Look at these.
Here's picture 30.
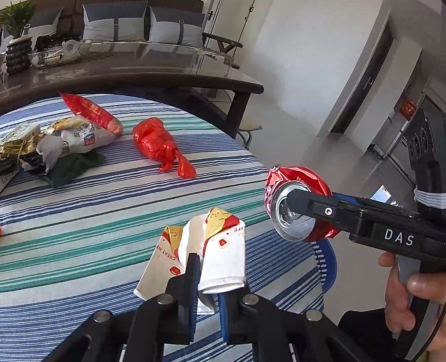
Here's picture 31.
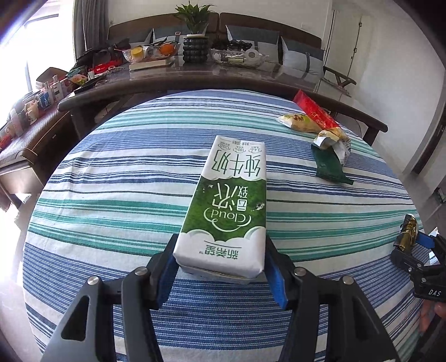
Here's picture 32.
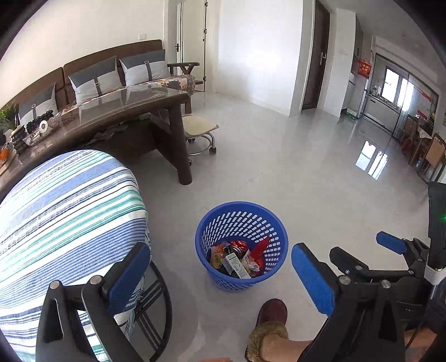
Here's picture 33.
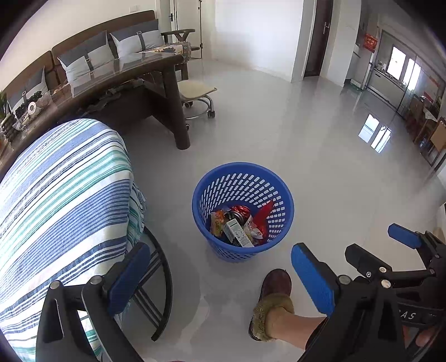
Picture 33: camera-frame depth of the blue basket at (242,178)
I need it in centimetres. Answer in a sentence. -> The blue basket at (242,178) appears at a camera distance of 52 centimeters.
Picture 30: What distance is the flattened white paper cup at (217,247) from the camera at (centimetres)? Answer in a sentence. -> Seen from the camera, the flattened white paper cup at (217,247) lies at a depth of 10 centimeters.
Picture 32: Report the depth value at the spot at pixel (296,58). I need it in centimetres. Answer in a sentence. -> The image puts the spot at pixel (296,58) at a depth of 137 centimeters.
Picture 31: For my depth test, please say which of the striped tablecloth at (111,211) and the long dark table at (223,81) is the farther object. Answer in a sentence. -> Seen from the camera, of the striped tablecloth at (111,211) and the long dark table at (223,81) the further one is the long dark table.
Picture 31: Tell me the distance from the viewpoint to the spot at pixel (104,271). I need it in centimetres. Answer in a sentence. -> The spot at pixel (104,271) has a depth from the camera of 10 centimeters.
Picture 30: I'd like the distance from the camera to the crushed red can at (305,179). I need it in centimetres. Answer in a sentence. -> The depth at the crushed red can at (305,179) is 18 centimeters.
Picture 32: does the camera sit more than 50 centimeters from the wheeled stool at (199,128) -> Yep
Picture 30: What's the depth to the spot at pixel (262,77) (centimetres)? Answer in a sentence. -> By my estimate, the spot at pixel (262,77) is 249 centimeters from the camera.
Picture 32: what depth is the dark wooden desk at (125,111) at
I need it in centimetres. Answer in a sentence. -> The camera sees the dark wooden desk at (125,111) at a depth of 50 centimeters.
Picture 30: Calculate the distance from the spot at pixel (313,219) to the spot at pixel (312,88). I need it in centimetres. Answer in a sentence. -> The spot at pixel (313,219) and the spot at pixel (312,88) sit about 239 centimeters from each other.
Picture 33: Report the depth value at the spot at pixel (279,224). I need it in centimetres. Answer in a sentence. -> Looking through the camera, the spot at pixel (279,224) is about 45 centimeters away.
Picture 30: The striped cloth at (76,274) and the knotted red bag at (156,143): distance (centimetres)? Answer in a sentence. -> Taking depth into account, the striped cloth at (76,274) and the knotted red bag at (156,143) are 17 centimeters apart.
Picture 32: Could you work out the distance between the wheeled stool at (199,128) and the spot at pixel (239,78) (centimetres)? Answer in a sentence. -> The vector from the wheeled stool at (199,128) to the spot at pixel (239,78) has a length of 177 centimeters.
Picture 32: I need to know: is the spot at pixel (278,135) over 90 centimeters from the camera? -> Yep
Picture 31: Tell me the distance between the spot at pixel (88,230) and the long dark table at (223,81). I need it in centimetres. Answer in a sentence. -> The distance of the spot at pixel (88,230) from the long dark table at (223,81) is about 42 centimeters.
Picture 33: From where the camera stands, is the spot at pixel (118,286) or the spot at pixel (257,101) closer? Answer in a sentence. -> In the depth comparison of the spot at pixel (118,286) and the spot at pixel (257,101), the closer one is the spot at pixel (118,286).
